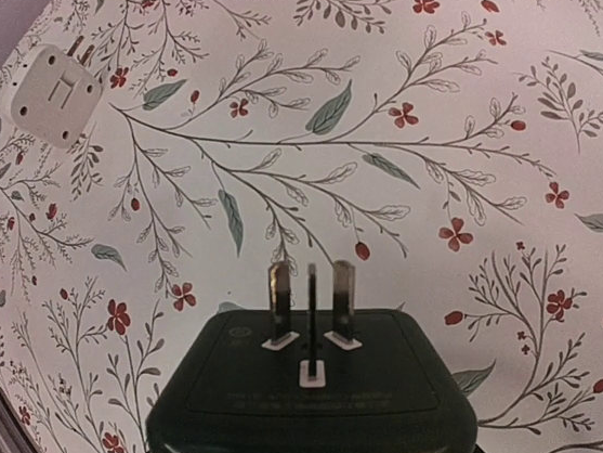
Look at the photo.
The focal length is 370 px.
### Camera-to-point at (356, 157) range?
17.0 centimetres

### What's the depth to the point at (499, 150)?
15.4 centimetres

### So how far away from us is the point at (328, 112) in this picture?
17.9 centimetres

